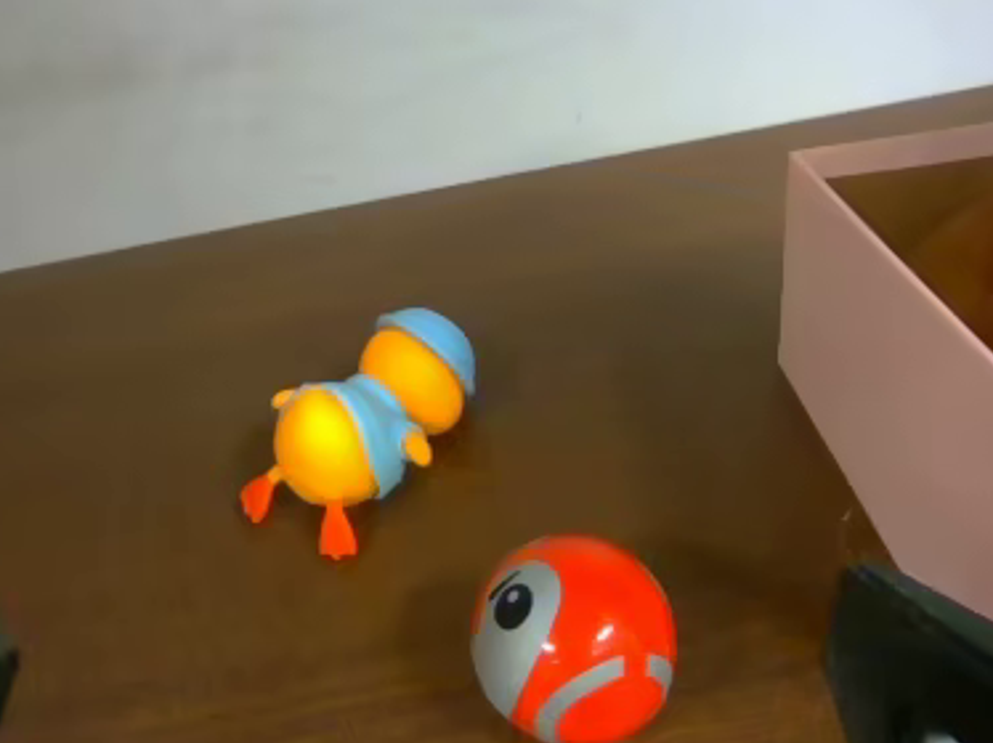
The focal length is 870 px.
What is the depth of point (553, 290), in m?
0.480
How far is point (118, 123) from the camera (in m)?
0.589
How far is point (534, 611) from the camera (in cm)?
23.0
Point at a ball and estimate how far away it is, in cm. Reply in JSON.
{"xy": [572, 646], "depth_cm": 22.4}
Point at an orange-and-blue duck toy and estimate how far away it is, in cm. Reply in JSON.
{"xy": [354, 425], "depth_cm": 33.5}
